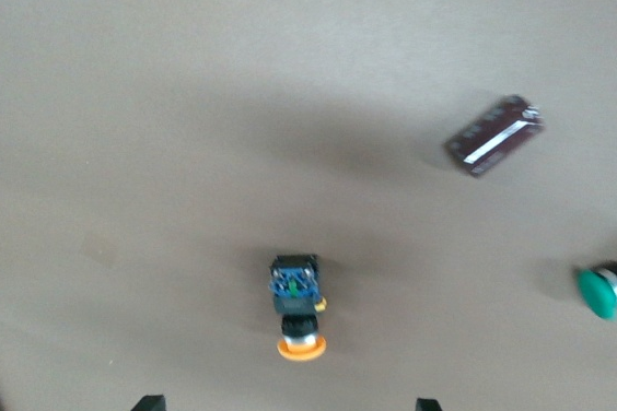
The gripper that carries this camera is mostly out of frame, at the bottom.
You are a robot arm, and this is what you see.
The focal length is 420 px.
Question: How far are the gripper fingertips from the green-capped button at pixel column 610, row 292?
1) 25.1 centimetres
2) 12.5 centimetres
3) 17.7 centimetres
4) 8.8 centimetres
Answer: 1

